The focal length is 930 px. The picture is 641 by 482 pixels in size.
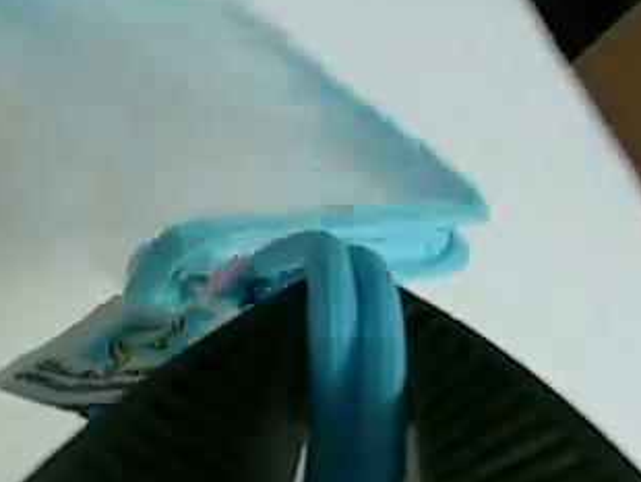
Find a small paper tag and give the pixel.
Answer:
[108, 346]

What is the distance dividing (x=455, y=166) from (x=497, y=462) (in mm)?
367

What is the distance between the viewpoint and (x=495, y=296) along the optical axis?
435 mm

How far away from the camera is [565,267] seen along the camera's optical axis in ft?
1.507

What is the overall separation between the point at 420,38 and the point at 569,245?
13.2cm

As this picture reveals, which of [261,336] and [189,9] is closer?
[261,336]

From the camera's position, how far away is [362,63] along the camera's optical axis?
17.94 inches

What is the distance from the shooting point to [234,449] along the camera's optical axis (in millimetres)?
101

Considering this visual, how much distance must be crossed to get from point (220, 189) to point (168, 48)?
0.070 m

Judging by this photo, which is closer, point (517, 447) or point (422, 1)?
point (517, 447)

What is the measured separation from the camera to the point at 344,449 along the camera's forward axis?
0.117 meters

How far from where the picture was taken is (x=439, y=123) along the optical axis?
0.462 m

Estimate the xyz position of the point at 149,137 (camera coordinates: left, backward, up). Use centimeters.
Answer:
(7.1, -39.5, 4.3)

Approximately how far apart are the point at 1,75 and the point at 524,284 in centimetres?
24.9

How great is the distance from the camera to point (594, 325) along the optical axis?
45.2 centimetres

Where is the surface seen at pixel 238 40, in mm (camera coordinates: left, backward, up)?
(38, -431, 93)

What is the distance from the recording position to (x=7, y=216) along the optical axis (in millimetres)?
360
